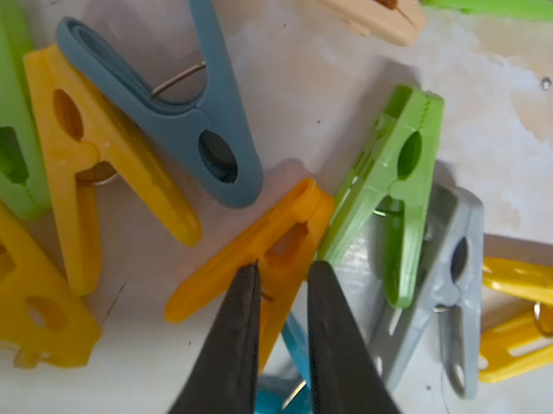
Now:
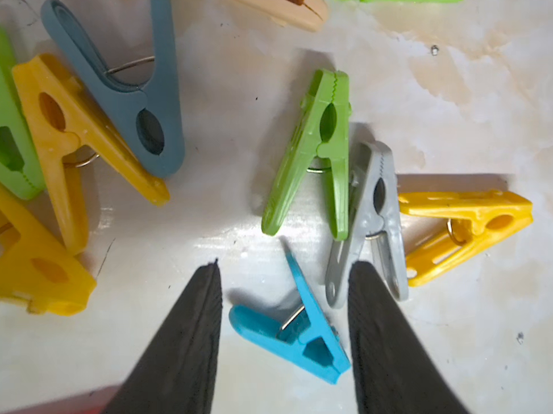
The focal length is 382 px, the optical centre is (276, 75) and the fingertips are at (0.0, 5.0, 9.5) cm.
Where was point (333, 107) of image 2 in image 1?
[419, 136]
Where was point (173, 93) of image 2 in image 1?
[220, 107]
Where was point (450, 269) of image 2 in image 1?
[536, 367]
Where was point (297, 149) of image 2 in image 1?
[364, 183]
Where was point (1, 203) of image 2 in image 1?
out of view
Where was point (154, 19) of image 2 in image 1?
[195, 15]
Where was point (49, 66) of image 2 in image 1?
[70, 58]
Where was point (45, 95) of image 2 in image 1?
[62, 93]
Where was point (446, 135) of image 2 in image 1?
[550, 192]
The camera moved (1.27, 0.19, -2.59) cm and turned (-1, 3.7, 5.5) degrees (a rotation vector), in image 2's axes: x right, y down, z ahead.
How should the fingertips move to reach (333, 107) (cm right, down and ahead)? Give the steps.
Same point in image 1: (419, 136)
Lens distortion: small
With the camera's turn undone = (419, 136) rotated by (1, -3.7, -5.5) degrees = (396, 115)
Parallax in x = 396 − 333 = 63 px
Pixels from centre = 396 − 276 = 120 px
Depth = (focal length × move right − pixels from centre × move ahead) / parallax = (382 × 1.27 − 120 × (-2.59)) / 63 = (485.14 − (-310.8)) / 63 = 795.94 / 63 = 12.6 cm
Right of the camera = (x − centre x) × depth / focal length = (333 − 276) × 12.6 / 382 = 1.9 cm
Down from the camera = (y − centre y) × depth / focal length = (107 − 75) × 12.6 / 382 = 1.1 cm
Offset = (right, down, depth) − fingertips = (1.9, 1.1, 12.6) − (0.0, 5.0, 9.5) = (1.9, -3.9, 3.1) cm
Between the fingers? no
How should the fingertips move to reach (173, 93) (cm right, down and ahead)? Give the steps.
Same point in image 1: (220, 107)
Lens distortion: small
With the camera's turn undone = (220, 107) rotated by (1, -3.7, -5.5) degrees = (198, 107)
Parallax in x = 198 − 173 = 25 px
Pixels from centre = 198 − 276 = -78 px
Depth = (focal length × move right − pixels from centre × move ahead) / parallax = (382 × 1.27 − (-78) × (-2.59)) / 25 = (485.14 − 202.02) / 25 = 283.12 / 25 = 11.3 cm
Right of the camera = (x − centre x) × depth / focal length = (173 − 276) × 11.3 / 382 = -3.0 cm
Down from the camera = (y − centre y) × depth / focal length = (93 − 75) × 11.3 / 382 = 0.5 cm
Offset = (right, down, depth) − fingertips = (-3.0, 0.5, 11.3) − (0.0, 5.0, 9.5) = (-3.0, -4.5, 1.8) cm
Between the fingers? no
